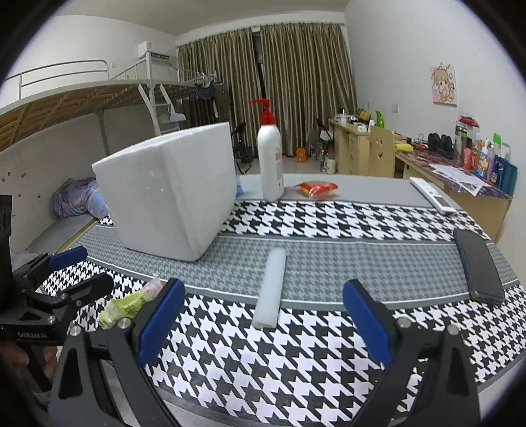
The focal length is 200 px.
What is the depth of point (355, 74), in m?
2.53
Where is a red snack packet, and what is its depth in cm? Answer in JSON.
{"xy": [316, 190], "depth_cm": 37.9}
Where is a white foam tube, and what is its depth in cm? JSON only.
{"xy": [267, 307], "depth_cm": 18.2}
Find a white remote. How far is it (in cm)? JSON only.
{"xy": [422, 186], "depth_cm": 38.3}
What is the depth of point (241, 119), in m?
3.49
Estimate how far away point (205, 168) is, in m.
0.26
